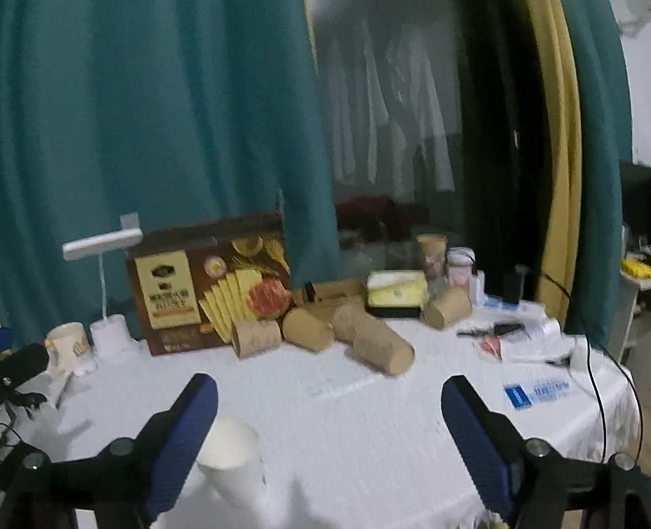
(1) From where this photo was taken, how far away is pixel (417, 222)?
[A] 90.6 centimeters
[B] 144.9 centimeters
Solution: [B] 144.9 centimeters
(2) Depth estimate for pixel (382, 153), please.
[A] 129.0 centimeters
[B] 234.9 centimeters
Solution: [A] 129.0 centimeters
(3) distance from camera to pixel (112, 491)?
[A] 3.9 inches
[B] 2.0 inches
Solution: [B] 2.0 inches
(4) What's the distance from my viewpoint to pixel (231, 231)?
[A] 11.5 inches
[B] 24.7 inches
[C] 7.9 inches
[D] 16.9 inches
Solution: [B] 24.7 inches
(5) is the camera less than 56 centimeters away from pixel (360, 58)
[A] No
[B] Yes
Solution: [A] No
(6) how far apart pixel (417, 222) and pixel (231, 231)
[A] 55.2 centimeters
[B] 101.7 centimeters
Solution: [B] 101.7 centimeters
